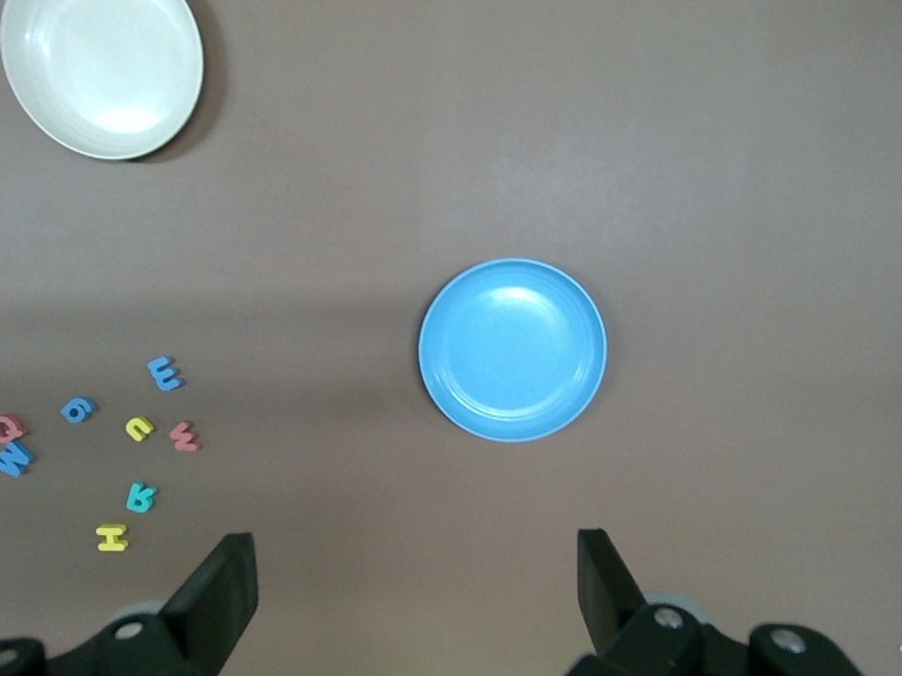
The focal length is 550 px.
How far left/right, up/down and in/out from the fingertips is the sky blue plate @ column 512, row 337?
Options: left: 7.8 centimetres, up: 1.3 centimetres, forward: 43.3 centimetres | right: 7.8 centimetres, up: 1.3 centimetres, forward: 43.3 centimetres
Answer: right: 7.8 centimetres, up: 1.3 centimetres, forward: 43.3 centimetres
